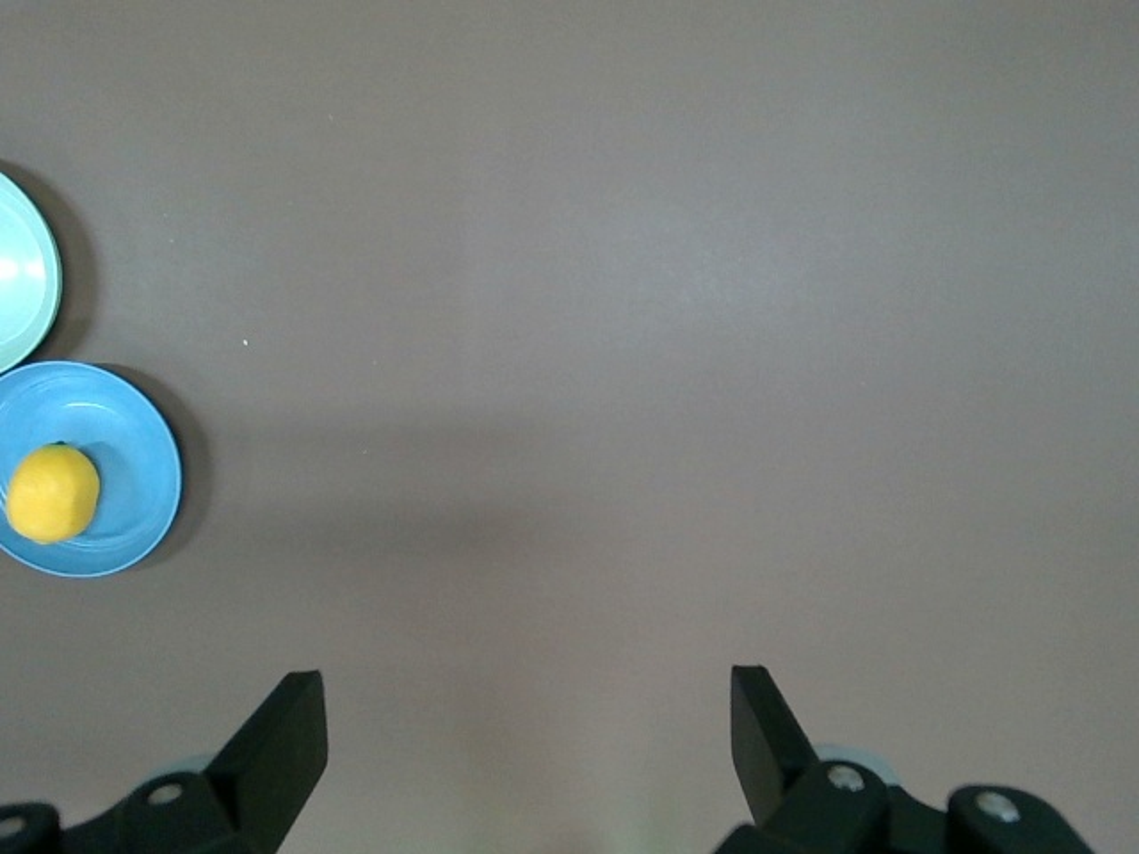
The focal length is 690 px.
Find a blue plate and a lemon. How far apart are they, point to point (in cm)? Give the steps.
Blue plate: pixel (145, 447), depth ~ 61.7 cm
Lemon: pixel (52, 493), depth ~ 57.4 cm
Offset across the image ~ 6.4 cm
Depth offset = 61.7 - 57.4 = 4.3 cm
Total distance = sqrt(offset across the image**2 + depth offset**2) = sqrt(6.4**2 + 4.3**2) = 7.7 cm
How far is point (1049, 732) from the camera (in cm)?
66.7
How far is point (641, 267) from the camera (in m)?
0.603
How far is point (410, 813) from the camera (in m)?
0.682
